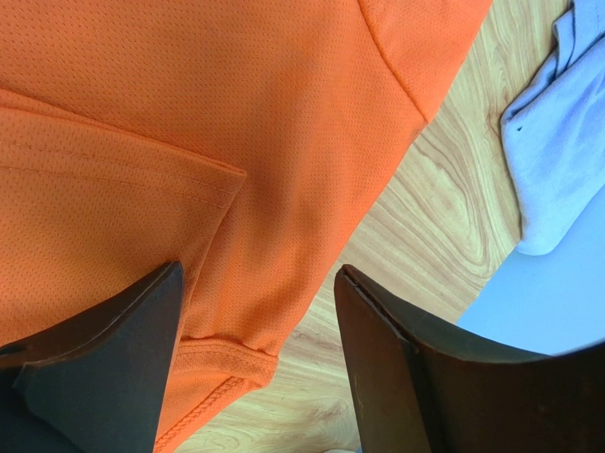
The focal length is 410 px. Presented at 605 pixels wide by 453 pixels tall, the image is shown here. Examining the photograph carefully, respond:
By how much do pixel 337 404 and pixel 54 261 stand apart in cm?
24.7

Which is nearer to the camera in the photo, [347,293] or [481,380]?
[481,380]

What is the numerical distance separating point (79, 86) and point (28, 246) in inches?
1.91

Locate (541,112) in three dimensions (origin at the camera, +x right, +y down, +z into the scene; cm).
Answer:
(13.9, -6.7, 25.2)

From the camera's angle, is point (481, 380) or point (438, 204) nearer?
point (481, 380)

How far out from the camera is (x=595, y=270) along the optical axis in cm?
42.9

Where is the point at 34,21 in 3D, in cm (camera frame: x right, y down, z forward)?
(-6.4, -4.9, 9.0)

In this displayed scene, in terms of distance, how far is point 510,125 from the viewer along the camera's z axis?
24.8 cm

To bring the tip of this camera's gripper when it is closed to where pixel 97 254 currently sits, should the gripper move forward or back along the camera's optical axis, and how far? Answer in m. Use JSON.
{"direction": "back", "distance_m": 0.023}

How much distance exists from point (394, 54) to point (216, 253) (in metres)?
0.107

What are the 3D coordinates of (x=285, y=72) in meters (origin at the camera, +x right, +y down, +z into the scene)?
(-0.006, -0.053, 0.139)

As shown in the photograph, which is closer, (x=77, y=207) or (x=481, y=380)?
(x=481, y=380)

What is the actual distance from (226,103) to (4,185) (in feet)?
0.229

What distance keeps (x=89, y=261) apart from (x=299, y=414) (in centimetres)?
20.1

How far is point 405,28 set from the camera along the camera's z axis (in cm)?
16.4

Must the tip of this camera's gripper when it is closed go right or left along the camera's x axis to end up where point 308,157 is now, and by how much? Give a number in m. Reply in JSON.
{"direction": "right", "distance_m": 0.019}

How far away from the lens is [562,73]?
0.255 metres

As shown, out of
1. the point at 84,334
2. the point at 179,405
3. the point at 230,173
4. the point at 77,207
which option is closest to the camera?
the point at 84,334

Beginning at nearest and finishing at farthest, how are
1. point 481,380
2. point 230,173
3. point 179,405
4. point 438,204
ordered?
1. point 481,380
2. point 230,173
3. point 179,405
4. point 438,204

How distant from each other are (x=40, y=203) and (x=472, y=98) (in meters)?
0.210

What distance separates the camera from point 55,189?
109 millimetres

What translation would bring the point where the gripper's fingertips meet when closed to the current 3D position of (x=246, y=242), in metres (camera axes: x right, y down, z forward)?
(-0.005, -0.010, 0.009)

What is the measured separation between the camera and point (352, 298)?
12.1cm

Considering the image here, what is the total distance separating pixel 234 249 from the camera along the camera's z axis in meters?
0.157

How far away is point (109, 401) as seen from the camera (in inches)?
3.05

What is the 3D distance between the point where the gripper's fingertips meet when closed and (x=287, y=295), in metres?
0.034

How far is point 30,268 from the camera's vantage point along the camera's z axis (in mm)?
112
